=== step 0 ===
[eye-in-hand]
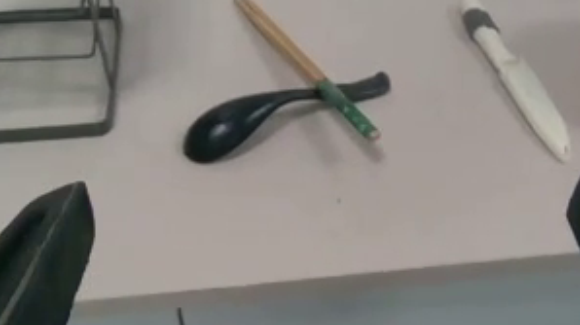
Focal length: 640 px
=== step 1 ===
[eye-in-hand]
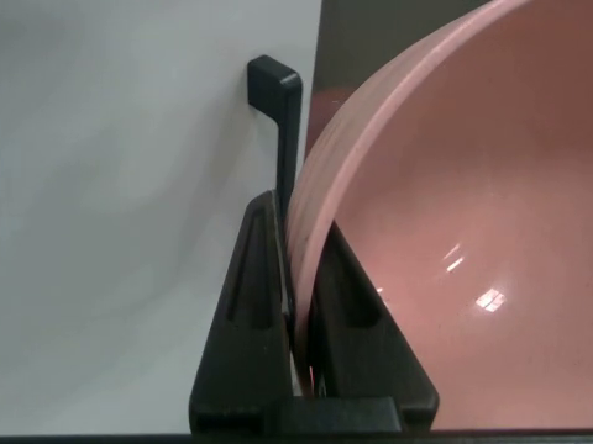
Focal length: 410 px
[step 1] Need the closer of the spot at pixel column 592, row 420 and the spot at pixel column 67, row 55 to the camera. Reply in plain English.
Of the spot at pixel column 592, row 420 and the spot at pixel column 67, row 55, nearest the camera position is the spot at pixel column 67, row 55.
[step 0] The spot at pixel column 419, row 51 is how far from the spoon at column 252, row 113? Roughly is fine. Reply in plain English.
Taking depth into account, the spoon at column 252, row 113 and the spot at pixel column 419, row 51 are 182 mm apart.
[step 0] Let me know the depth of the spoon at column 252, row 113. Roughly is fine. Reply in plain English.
The image puts the spoon at column 252, row 113 at a depth of 428 mm.
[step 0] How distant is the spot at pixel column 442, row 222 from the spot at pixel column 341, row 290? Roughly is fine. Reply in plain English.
The distance separating the spot at pixel column 341, row 290 and the spot at pixel column 442, row 222 is roughly 81 mm.
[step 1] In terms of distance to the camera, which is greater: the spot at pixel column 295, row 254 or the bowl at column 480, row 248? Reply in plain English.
Depth comparison of the spot at pixel column 295, row 254 and the bowl at column 480, row 248: the farther is the bowl at column 480, row 248.
